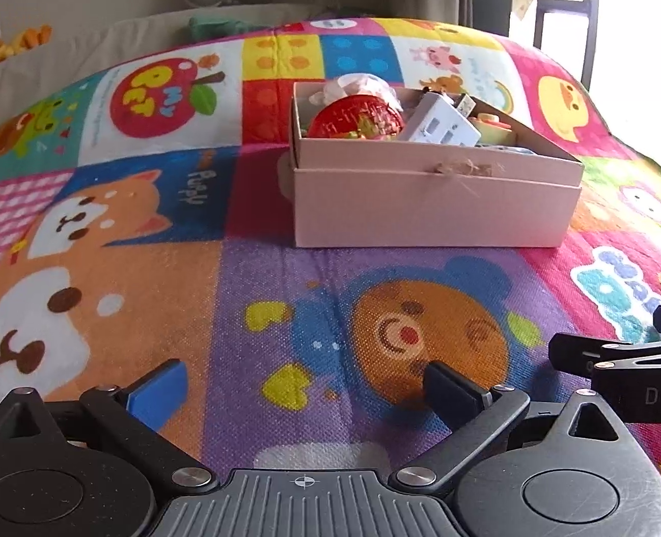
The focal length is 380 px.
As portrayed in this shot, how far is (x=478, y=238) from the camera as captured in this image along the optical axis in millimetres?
239

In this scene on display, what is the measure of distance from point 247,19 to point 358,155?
998 millimetres

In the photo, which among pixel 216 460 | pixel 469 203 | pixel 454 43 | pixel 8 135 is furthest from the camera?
pixel 454 43

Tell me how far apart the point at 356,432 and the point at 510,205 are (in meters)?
0.173

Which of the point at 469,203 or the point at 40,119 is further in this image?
the point at 40,119

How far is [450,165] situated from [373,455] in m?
0.159

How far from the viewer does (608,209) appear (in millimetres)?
323

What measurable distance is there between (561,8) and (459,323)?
3.214 m

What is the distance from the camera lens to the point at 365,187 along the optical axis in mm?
209

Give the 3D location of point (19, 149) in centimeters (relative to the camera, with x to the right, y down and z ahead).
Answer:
(-39.9, -15.8, 35.3)

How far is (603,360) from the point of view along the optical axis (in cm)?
12.5

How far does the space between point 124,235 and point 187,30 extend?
972mm

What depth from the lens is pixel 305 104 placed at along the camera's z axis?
1.080 feet

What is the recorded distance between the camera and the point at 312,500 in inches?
2.18

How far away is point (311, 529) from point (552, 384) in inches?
6.10

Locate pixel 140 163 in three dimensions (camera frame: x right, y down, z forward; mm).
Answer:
(-192, -109, 345)

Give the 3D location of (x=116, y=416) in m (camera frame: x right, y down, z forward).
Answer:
(-0.051, 0.036, 0.076)

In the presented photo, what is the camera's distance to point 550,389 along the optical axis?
15.3 centimetres

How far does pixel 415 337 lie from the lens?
179 millimetres

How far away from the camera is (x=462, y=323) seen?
188 millimetres

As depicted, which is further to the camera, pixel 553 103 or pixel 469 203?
pixel 553 103

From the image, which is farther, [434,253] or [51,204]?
[51,204]

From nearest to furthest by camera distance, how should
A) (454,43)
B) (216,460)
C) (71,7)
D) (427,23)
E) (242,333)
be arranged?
(216,460) → (242,333) → (454,43) → (427,23) → (71,7)
